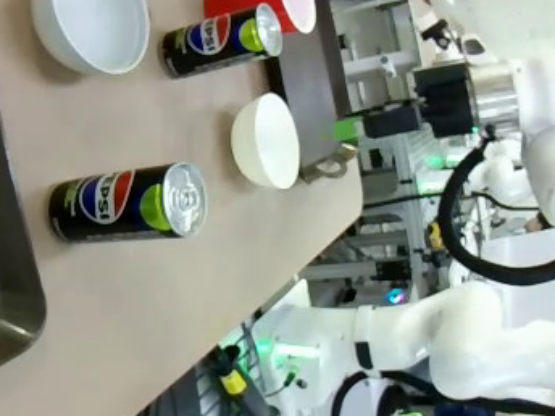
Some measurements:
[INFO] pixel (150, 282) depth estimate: 52.7 cm
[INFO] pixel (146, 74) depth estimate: 54.7 cm
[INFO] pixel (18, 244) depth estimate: 36.1 cm
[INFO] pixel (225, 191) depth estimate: 66.6 cm
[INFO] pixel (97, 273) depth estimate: 46.3 cm
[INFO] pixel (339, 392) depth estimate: 116.3 cm
